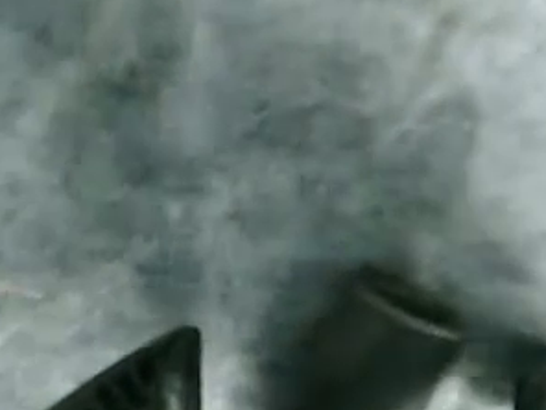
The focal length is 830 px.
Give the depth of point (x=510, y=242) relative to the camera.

11.5 centimetres

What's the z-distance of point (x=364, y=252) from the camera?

11.7 centimetres

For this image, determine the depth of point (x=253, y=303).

12.0 centimetres

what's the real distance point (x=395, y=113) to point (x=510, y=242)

2.4 centimetres

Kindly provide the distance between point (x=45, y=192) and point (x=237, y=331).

3.4 centimetres

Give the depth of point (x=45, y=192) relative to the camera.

11.8 centimetres

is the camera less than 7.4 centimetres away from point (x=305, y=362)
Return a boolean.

False

